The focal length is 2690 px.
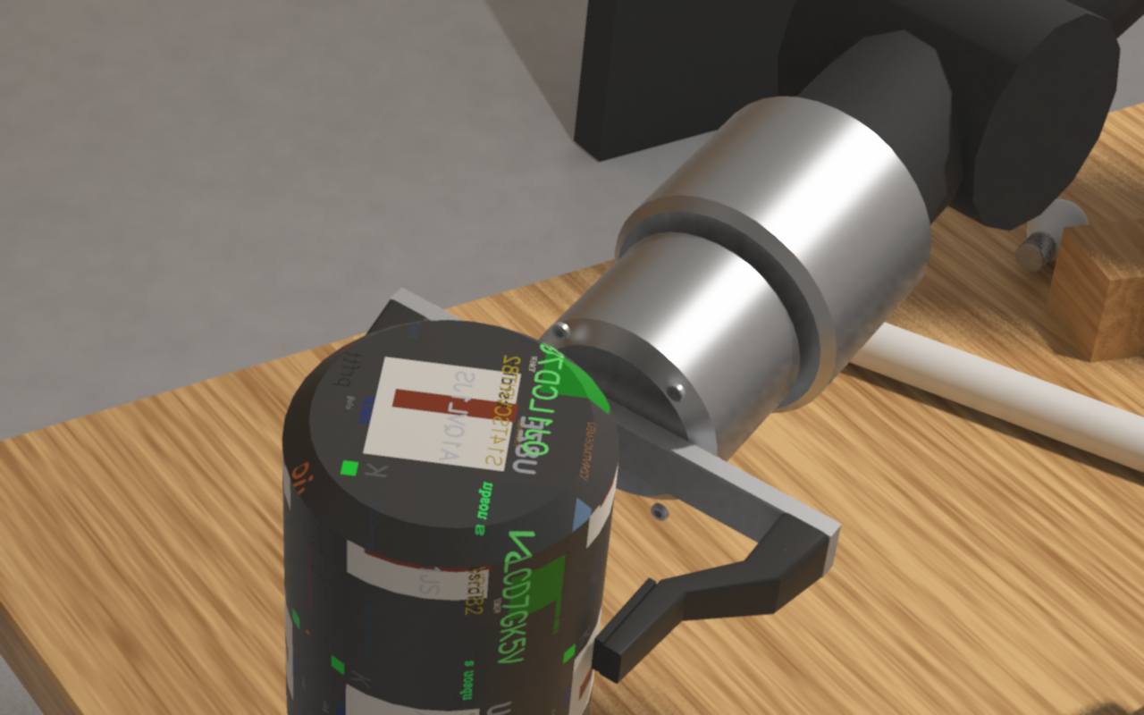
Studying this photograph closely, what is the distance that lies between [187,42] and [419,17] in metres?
0.31

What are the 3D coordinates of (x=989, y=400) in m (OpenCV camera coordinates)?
(0.206, 0.021, 1.321)

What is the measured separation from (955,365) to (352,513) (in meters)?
0.79

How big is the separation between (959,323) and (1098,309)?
75mm

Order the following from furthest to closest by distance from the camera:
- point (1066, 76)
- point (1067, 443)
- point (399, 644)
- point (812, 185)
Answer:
point (1067, 443)
point (1066, 76)
point (812, 185)
point (399, 644)

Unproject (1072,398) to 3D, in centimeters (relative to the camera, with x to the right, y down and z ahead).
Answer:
(24.4, 2.0, 131.0)

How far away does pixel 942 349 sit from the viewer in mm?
1335

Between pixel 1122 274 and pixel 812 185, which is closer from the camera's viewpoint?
pixel 812 185

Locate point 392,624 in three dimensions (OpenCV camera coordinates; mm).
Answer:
(-39, 58, 584)

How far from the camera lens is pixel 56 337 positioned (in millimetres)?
2805

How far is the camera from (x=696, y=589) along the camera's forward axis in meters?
0.63

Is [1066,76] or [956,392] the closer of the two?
[1066,76]

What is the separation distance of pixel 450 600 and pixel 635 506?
26.65 inches

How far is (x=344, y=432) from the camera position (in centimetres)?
58.5

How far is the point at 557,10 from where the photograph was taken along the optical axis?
11.508 feet

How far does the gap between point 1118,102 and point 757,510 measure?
2.88 metres

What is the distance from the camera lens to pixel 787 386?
2.273 ft

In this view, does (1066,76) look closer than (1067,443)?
Yes

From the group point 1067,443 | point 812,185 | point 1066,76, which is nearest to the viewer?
point 812,185

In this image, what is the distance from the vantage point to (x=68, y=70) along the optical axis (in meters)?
3.27

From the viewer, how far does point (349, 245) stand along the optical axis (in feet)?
9.84

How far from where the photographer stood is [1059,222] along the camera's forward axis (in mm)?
1440

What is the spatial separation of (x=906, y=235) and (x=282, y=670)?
50.2 cm
